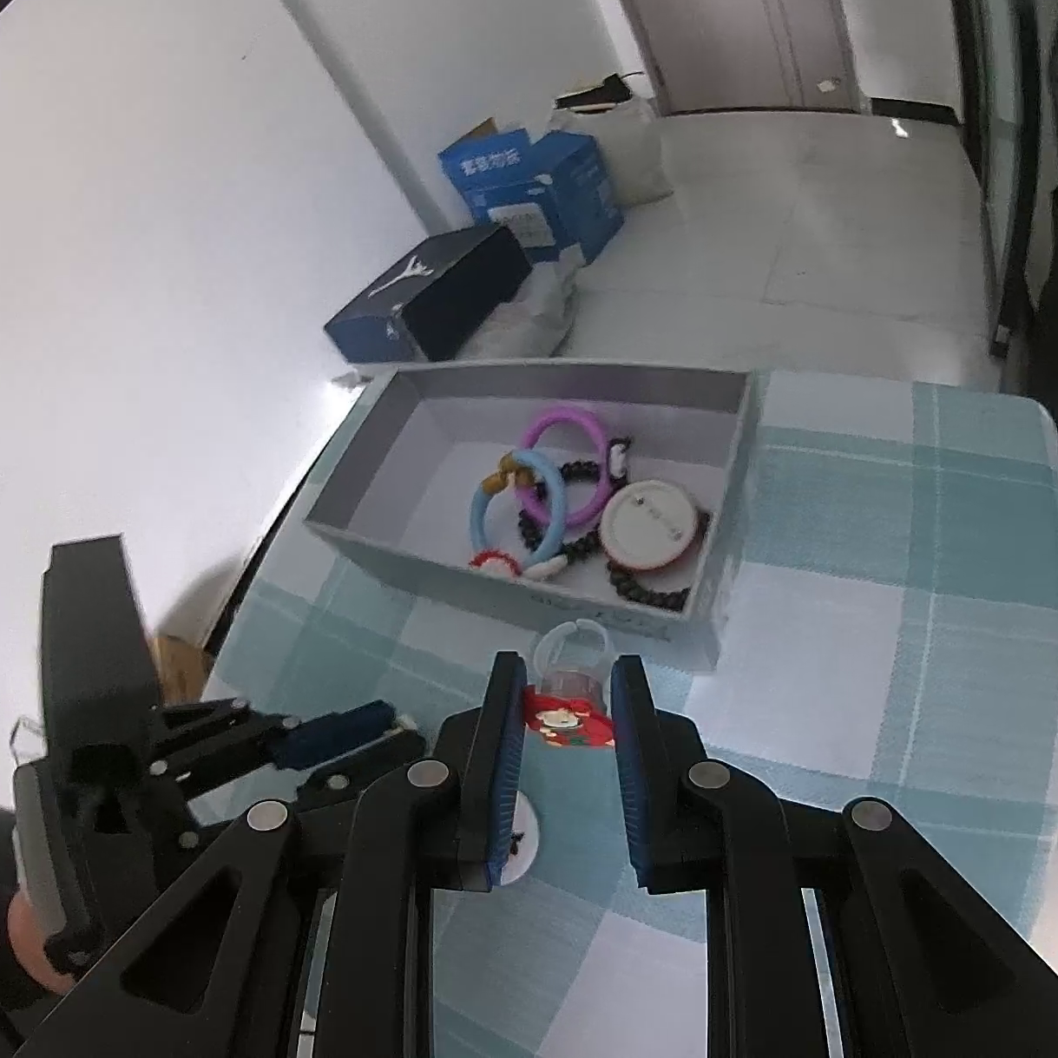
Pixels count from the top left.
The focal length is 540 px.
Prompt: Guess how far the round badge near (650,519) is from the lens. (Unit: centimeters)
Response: 21.8

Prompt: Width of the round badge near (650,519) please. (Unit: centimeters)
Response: 4.1

